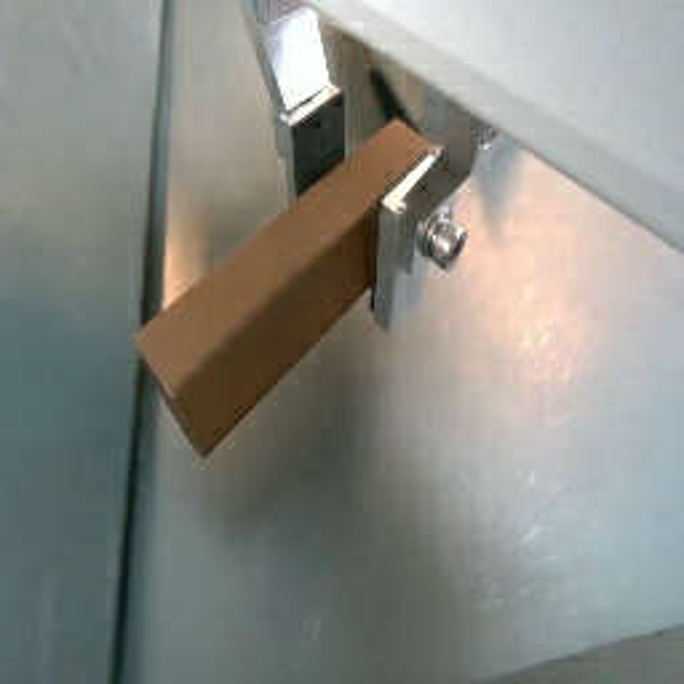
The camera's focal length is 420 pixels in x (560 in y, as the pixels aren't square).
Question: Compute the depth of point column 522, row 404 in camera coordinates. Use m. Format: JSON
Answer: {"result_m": 0.167}

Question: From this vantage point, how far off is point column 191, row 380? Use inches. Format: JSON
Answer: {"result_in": 4.1}

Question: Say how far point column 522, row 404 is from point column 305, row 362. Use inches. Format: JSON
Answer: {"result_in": 3.5}

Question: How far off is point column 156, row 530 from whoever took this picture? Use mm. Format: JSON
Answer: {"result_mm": 147}

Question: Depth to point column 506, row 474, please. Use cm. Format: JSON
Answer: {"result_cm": 15.4}

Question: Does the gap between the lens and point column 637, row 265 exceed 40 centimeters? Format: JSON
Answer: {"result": false}

